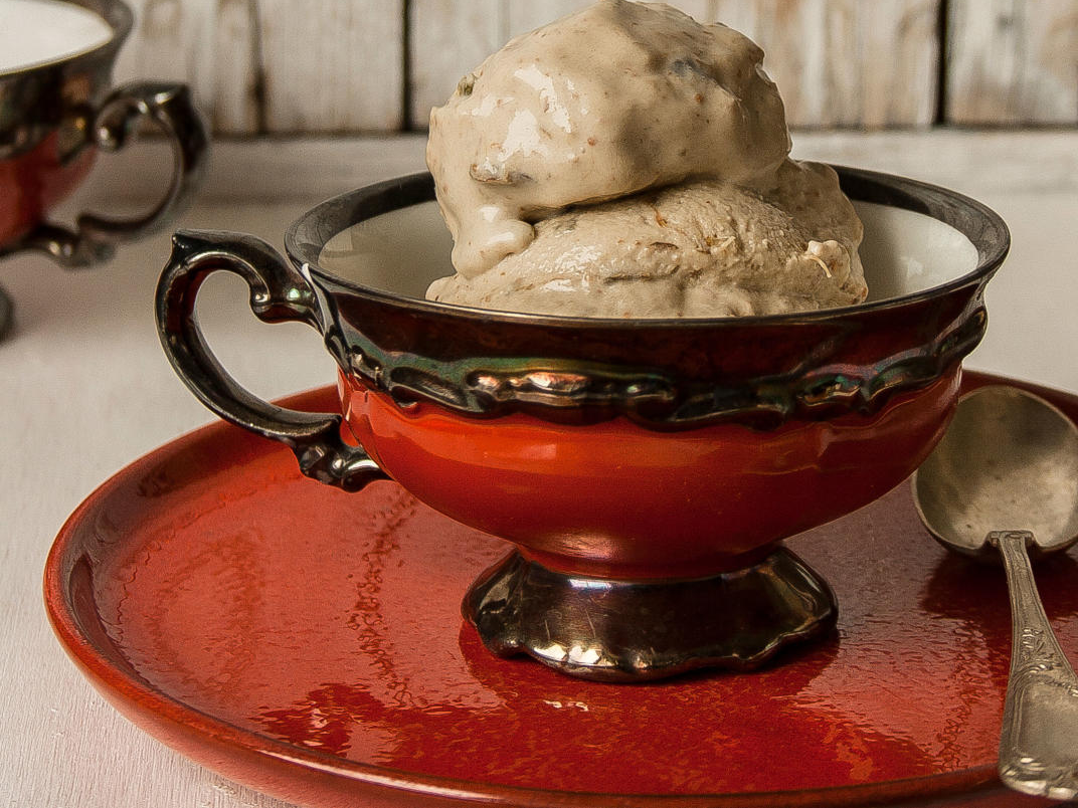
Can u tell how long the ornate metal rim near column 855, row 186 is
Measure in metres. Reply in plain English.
Taking its longest dimension, the ornate metal rim near column 855, row 186 measures about 0.106 meters.
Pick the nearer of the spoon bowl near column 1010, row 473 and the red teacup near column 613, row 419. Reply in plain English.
Of the spoon bowl near column 1010, row 473 and the red teacup near column 613, row 419, the one in front from the camera's view is the red teacup.
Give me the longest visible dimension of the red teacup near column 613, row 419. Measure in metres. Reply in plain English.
Based on the photo, the length of the red teacup near column 613, row 419 is estimated at 0.101 meters.
